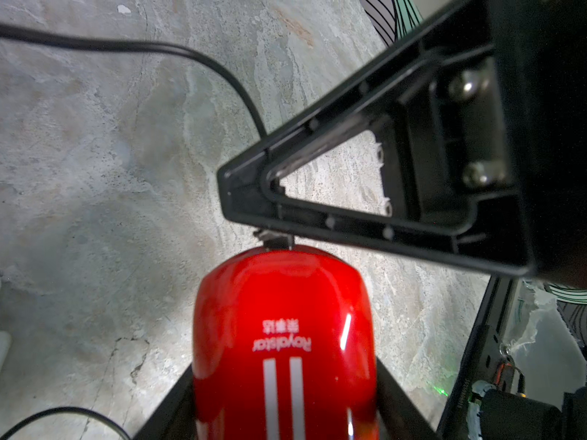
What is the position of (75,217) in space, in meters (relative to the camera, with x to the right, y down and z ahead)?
(-0.136, -0.002, 0.149)

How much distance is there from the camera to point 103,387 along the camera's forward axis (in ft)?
0.45

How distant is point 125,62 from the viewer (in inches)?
7.25

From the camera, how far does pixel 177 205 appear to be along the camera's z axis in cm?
17.9

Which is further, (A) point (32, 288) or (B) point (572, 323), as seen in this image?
(B) point (572, 323)

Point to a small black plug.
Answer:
(274, 239)

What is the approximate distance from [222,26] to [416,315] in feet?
1.11

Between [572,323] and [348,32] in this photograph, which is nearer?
[348,32]

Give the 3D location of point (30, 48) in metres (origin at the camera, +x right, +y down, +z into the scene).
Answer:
(-0.172, -0.105, 0.157)

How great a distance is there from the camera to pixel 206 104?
0.21 meters

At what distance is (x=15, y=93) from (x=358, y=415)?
0.24m

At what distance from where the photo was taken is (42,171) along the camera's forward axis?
0.478ft

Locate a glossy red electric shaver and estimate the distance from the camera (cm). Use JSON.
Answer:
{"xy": [281, 328], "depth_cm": 6.4}

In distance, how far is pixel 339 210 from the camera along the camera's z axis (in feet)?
0.23

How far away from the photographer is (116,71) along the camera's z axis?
0.590 ft

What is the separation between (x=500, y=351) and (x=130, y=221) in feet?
1.39

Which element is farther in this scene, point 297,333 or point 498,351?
point 498,351

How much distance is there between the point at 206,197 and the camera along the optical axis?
191 millimetres

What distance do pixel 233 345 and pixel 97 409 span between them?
137 mm
